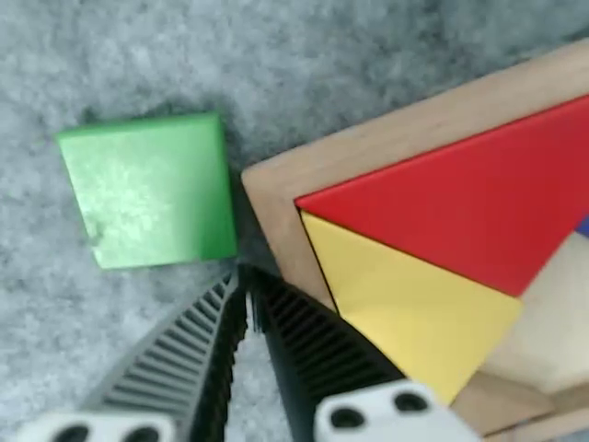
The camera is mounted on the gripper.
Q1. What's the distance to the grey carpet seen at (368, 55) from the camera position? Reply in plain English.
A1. The grey carpet seen at (368, 55) is at a depth of 103 mm.

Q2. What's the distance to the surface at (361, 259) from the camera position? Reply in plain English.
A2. The surface at (361, 259) is at a depth of 107 mm.

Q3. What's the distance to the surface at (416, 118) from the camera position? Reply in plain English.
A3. The surface at (416, 118) is at a depth of 95 mm.

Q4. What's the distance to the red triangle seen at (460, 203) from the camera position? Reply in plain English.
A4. The red triangle seen at (460, 203) is at a depth of 103 mm.

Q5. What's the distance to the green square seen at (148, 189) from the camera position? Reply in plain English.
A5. The green square seen at (148, 189) is at a depth of 112 mm.

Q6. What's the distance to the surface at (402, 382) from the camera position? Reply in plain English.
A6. The surface at (402, 382) is at a depth of 78 mm.

